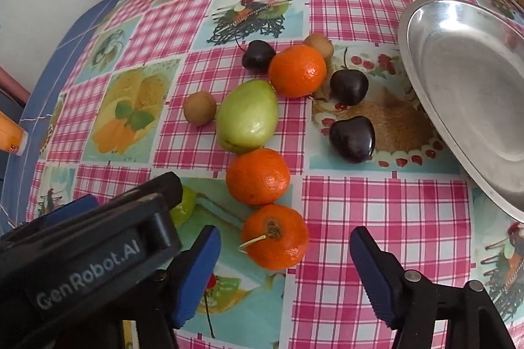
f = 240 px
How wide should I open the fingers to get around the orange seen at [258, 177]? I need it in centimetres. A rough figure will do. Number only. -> 4
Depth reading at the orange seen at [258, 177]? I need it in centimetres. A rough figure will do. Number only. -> 13
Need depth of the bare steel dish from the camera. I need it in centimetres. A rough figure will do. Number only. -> 17
